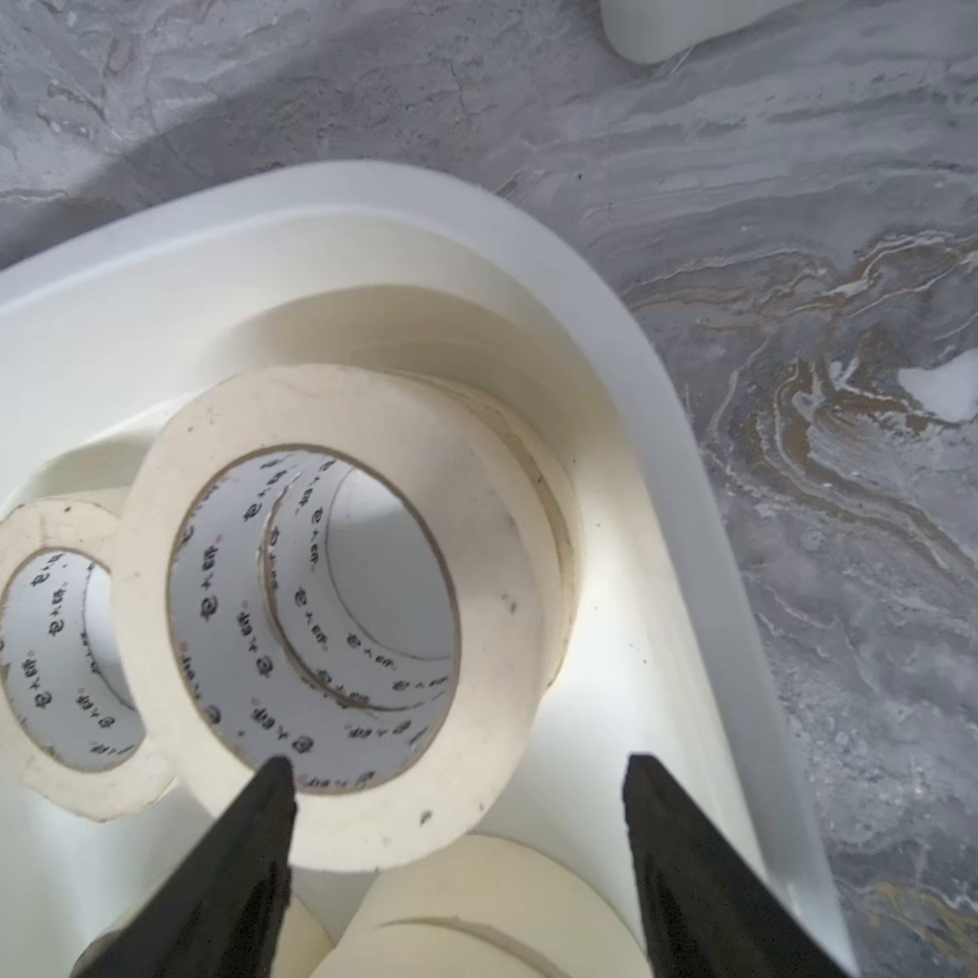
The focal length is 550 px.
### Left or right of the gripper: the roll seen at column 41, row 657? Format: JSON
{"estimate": "left"}

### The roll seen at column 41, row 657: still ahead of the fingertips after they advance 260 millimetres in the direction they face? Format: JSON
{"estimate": false}

